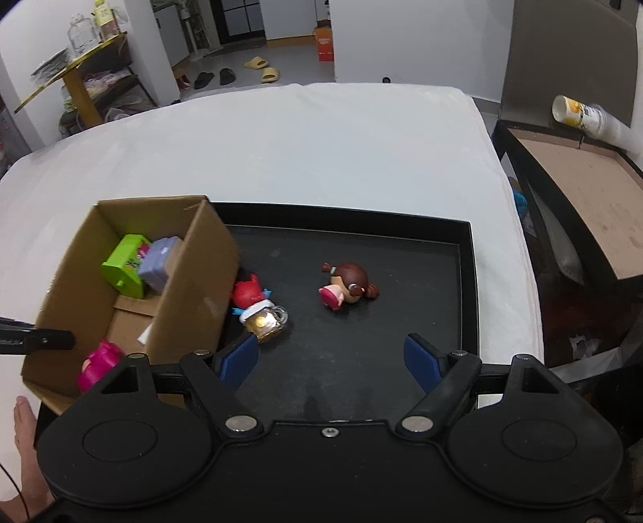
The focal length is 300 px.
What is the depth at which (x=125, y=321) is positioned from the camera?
0.268 m

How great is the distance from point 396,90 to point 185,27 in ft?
10.296

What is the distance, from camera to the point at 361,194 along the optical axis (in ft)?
1.149

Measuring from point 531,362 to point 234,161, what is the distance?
0.446 meters

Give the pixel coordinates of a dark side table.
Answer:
(582, 181)

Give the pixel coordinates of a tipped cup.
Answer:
[578, 113]

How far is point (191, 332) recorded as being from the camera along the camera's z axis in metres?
0.201

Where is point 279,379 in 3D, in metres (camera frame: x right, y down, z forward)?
(-0.044, 0.096, 0.238)

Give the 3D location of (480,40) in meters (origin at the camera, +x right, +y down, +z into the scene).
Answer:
(0.727, -1.096, 1.003)

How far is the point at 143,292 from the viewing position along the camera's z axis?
10.68 inches

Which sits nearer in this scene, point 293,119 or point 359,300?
point 359,300

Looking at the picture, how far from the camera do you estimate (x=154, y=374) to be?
0.258ft

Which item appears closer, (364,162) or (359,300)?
(359,300)

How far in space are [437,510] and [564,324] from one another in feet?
1.943

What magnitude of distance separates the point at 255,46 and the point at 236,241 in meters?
2.901

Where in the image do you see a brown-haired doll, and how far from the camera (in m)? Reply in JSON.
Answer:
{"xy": [347, 284], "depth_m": 0.250}

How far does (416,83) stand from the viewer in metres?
1.310

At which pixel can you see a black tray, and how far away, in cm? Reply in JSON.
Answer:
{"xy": [401, 250], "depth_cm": 29.5}

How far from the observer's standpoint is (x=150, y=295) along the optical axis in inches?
10.96

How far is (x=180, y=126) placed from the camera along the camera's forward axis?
0.524 m
